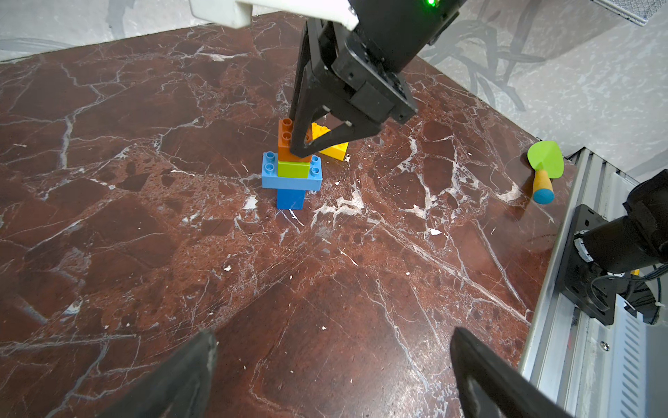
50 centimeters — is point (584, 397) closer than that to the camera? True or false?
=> true
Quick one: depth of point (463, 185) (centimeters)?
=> about 38.6 centimeters
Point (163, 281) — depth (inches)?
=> about 8.9 inches
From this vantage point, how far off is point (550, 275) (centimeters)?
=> about 33.1 centimeters
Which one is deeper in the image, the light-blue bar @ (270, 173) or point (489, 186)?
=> point (489, 186)
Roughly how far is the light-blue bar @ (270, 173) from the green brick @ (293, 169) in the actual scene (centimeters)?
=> about 2.7 centimeters
